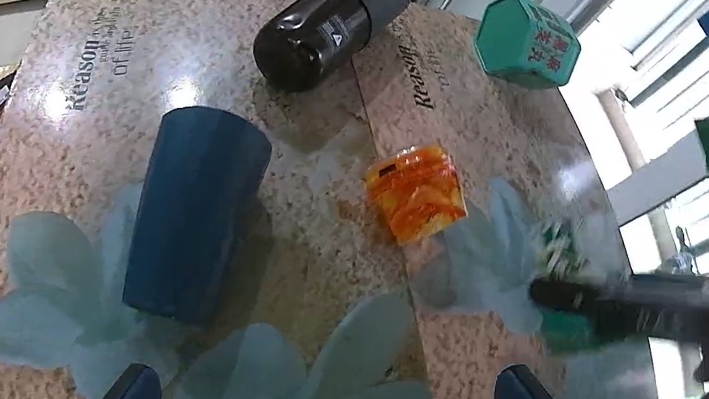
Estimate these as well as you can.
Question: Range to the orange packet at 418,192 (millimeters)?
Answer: 260 millimeters.

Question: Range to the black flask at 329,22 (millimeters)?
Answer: 282 millimeters.

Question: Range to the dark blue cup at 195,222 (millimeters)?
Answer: 207 millimeters.

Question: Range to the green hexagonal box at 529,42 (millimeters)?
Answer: 359 millimeters.

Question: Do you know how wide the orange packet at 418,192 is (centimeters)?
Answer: 6.2 centimeters.

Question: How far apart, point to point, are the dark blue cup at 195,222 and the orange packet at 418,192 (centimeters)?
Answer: 14.2 centimeters.

